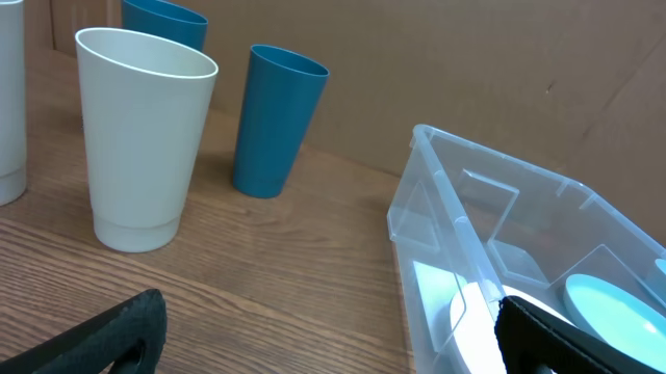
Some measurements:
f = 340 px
- the blue cup at [285, 82] lateral position vs fingertips (m; use signs: + is right): -0.049
- Cam view up-or-down from the gripper axis for the blue cup at [285, 82]: up
- fingertip advance needed to reach the blue cup at [285, 82] (m): 0.281
